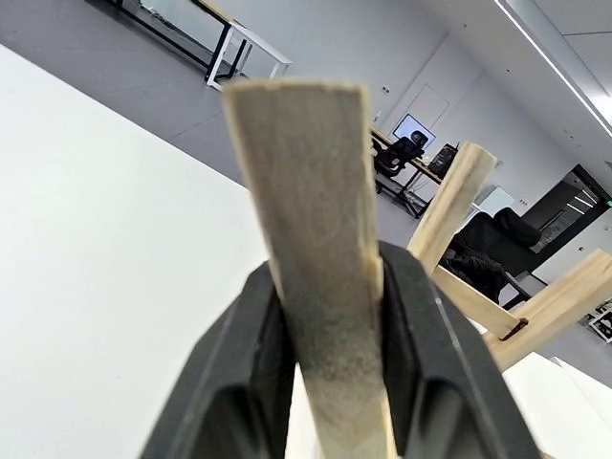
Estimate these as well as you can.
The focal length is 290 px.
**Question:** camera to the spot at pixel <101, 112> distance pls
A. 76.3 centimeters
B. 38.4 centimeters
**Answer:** B. 38.4 centimeters

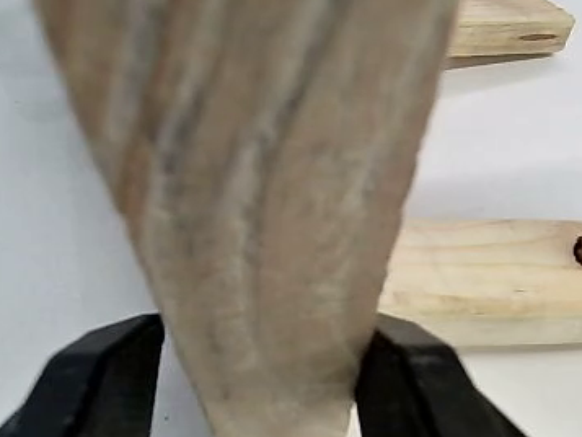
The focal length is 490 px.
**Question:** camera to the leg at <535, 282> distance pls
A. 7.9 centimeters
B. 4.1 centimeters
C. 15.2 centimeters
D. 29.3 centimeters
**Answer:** C. 15.2 centimeters

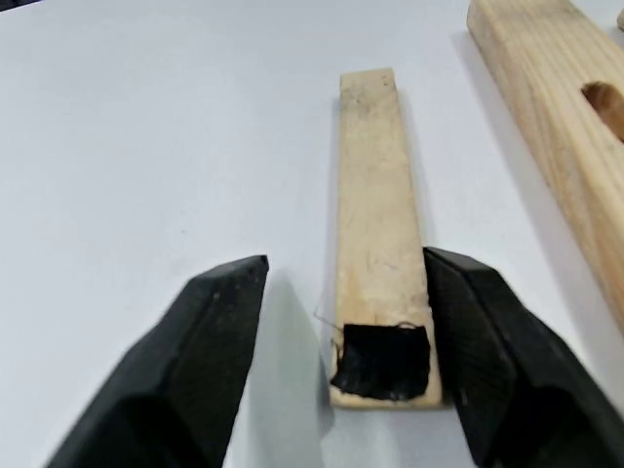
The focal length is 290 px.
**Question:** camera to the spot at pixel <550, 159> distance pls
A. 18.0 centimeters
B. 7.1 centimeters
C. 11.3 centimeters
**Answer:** C. 11.3 centimeters

